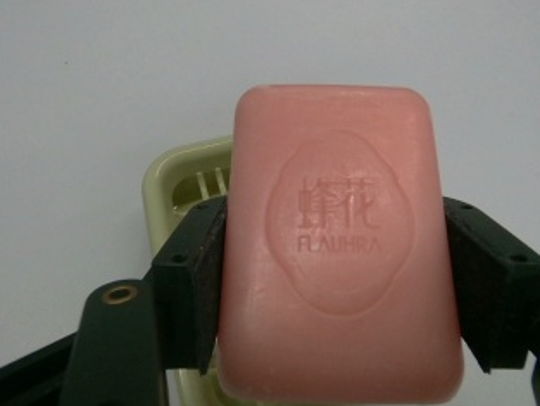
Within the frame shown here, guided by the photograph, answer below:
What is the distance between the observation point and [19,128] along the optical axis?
0.699 ft

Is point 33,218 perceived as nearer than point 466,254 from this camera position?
No

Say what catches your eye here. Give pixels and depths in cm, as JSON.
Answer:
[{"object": "soap bar", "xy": [339, 246], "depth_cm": 8.0}]

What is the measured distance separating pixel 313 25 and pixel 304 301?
0.231 metres

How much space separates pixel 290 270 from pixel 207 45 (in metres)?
0.208

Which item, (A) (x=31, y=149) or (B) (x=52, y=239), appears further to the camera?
(A) (x=31, y=149)

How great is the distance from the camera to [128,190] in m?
0.196

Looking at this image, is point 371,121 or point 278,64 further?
point 278,64

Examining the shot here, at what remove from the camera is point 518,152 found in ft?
0.690

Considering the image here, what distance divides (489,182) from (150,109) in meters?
0.196

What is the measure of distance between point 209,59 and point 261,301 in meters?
0.200

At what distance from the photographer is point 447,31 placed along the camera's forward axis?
0.841ft

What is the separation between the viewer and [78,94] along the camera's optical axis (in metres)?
0.225

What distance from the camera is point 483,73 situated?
0.239 m

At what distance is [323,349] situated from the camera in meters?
0.074

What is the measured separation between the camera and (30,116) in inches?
8.54

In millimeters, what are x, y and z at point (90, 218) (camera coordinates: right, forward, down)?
(-88, 189, 8)

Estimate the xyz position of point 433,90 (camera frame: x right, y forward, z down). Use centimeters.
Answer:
(10.4, 23.1, -7.1)
